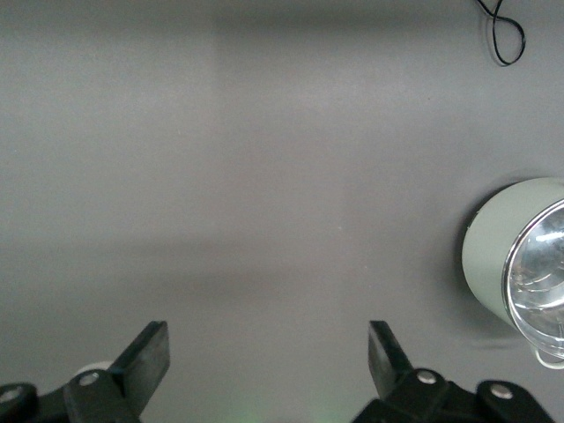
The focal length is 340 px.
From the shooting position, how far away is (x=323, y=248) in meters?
0.591

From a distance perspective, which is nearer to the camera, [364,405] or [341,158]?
[341,158]

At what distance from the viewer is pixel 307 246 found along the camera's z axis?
0.591 meters

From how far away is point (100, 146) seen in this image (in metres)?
0.558

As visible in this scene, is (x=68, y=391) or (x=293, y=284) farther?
(x=293, y=284)

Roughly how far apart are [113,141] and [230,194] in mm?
209

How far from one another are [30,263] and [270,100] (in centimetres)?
50.7

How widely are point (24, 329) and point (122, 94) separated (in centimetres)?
46.6

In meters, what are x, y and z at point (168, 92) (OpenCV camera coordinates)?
(-0.184, -0.191, 0.540)

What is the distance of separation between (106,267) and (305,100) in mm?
448

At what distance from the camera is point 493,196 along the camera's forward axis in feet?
1.877

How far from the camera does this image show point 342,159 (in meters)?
0.561

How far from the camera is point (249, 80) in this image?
0.536 metres

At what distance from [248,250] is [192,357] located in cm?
23.6

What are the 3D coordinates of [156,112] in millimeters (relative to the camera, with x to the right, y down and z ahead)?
(-206, -162, 546)

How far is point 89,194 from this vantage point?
22.57 inches

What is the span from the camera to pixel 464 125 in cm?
54.9

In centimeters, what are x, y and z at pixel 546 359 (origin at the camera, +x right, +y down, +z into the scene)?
(45.8, 25.6, 59.1)

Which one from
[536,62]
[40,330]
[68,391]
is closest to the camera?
[68,391]

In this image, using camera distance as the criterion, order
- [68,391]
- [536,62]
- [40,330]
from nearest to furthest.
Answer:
[68,391] < [536,62] < [40,330]

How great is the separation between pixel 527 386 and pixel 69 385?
2.654ft

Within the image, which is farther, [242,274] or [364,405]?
[364,405]

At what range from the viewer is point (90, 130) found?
0.553 metres
